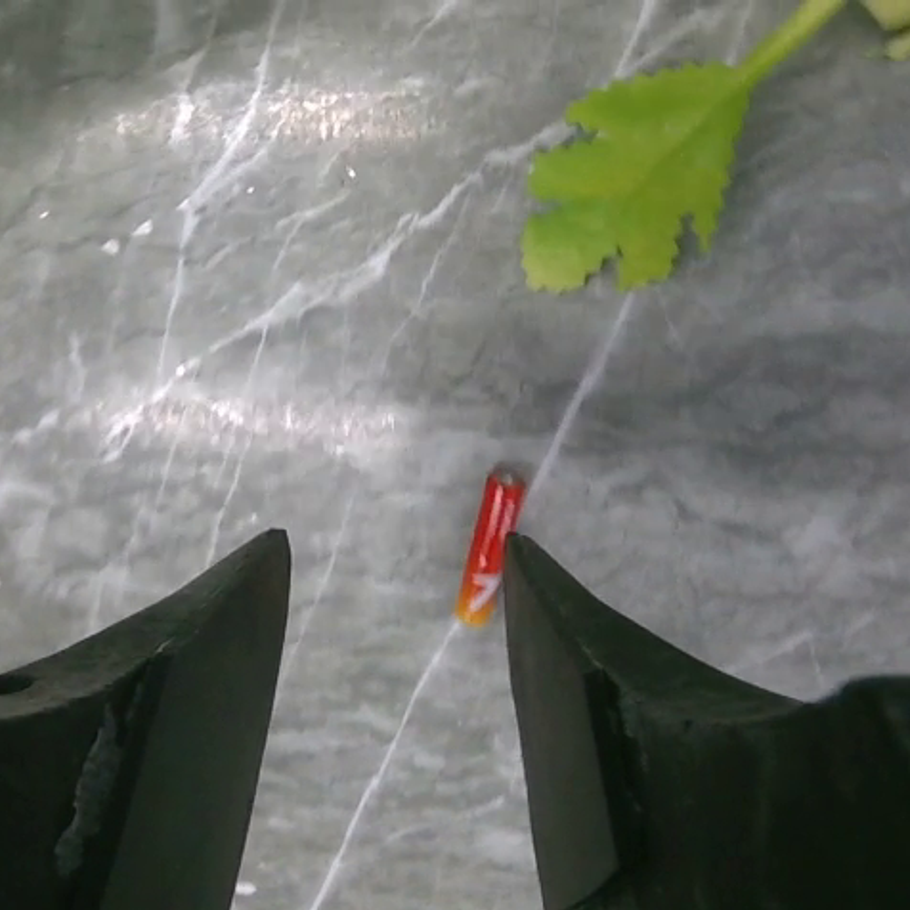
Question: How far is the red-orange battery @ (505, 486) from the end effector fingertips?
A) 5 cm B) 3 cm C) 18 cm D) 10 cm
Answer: A

